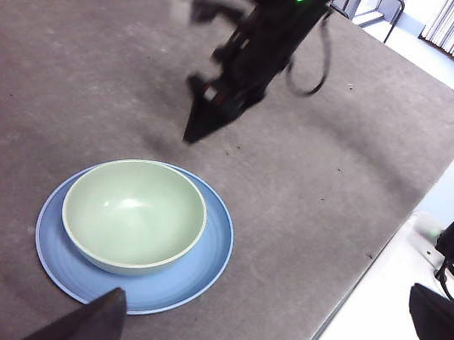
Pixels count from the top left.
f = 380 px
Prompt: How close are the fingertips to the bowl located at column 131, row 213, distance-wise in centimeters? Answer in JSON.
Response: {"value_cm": 36.0}

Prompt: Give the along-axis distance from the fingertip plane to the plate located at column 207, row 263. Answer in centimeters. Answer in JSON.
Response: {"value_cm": 27.9}

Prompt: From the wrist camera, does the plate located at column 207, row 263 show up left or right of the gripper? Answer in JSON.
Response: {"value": "left"}

